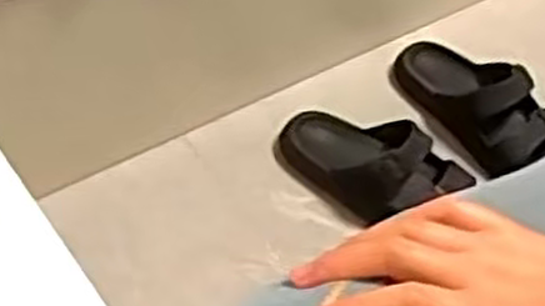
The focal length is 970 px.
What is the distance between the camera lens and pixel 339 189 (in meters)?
1.20

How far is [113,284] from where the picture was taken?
42.01 inches

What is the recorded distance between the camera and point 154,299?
1062mm

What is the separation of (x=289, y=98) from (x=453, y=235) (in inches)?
35.00

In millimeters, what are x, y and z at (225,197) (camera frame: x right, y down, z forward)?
(-58, 55, 1195)

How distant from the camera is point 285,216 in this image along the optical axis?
118.5 centimetres

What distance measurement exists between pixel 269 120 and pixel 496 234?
0.82 meters

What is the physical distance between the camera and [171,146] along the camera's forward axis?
1.23m

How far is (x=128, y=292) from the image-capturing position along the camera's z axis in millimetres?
1062

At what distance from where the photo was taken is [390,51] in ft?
4.65

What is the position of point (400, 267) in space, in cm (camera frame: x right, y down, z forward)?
(5.7, 5.2, 44.7)

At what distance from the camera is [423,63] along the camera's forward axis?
4.473 ft

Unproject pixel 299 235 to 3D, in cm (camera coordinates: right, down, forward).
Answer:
(3.1, 9.8, 116.8)

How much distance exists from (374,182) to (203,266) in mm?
236

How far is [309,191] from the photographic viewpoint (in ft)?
3.99
